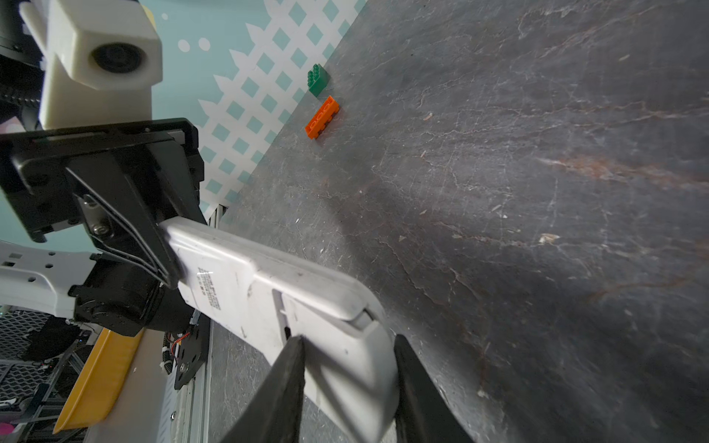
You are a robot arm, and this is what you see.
Query: What's the range from the camera to point (130, 88)?
a: 12.4 cm
b: 8.1 cm
Result: a
Query: Give the depth of point (86, 146) relative to the camera.
a: 7.6 cm
b: 14.0 cm
Result: b
Query: Could you tell me how far apart point (606, 326) and point (466, 265) really are?
a: 3.0 cm
b: 12.2 cm
c: 6.0 cm
Result: c
Query: How far is point (466, 265) from me, looking through this camera?
a: 14.8 cm
b: 8.7 cm
Result: a
Query: How much more distant from the viewpoint is point (326, 197) than point (606, 326)?
a: 19.3 cm
b: 35.3 cm
c: 10.5 cm
Result: a
Query: Is it more than 20 cm from the camera to point (359, 21)?
a: No
b: Yes
Result: b
Query: From this vantage point, how far off is point (591, 407)?
a: 9.4 cm
b: 5.1 cm
Result: a
